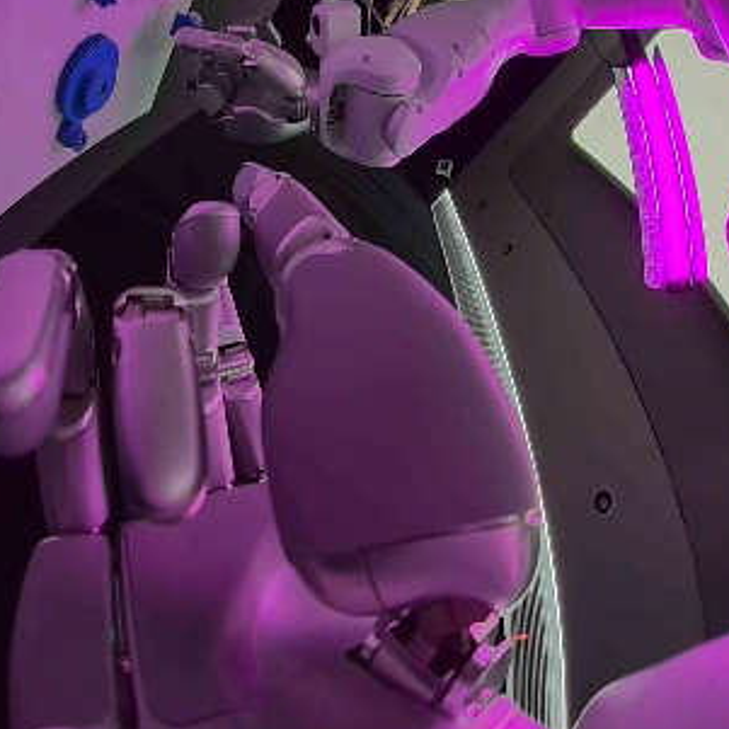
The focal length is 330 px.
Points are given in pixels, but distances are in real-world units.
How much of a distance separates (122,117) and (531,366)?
1.835 metres

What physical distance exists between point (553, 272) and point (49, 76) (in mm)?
2094

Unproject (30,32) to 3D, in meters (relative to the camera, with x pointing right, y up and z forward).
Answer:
(-0.171, 0.138, 0.069)

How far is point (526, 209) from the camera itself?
2017mm

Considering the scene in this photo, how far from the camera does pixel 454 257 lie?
239.6cm

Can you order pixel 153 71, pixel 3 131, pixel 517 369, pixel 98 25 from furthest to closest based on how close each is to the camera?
pixel 517 369 > pixel 153 71 > pixel 98 25 > pixel 3 131

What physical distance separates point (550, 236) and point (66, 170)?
7.270 feet

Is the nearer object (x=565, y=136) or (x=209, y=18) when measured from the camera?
(x=209, y=18)

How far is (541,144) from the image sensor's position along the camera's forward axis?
2.085 m

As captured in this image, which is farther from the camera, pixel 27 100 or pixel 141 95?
pixel 141 95

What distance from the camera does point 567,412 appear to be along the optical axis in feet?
4.716

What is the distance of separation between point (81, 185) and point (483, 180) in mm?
2765

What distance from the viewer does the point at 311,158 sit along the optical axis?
1.622m

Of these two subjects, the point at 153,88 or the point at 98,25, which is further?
the point at 153,88

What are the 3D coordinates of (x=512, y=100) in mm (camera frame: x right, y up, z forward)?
(1409, 1749, 2389)

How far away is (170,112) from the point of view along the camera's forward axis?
0.359 meters

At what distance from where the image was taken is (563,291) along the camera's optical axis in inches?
65.02

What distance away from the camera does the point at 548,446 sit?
4.755 ft

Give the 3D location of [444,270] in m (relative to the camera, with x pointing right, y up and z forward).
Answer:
(0.623, 0.556, 2.451)

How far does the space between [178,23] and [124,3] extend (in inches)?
3.65

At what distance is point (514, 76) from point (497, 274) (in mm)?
1582

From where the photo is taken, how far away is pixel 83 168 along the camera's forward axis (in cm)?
22.5

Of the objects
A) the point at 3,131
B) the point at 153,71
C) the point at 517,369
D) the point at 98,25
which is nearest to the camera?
the point at 3,131
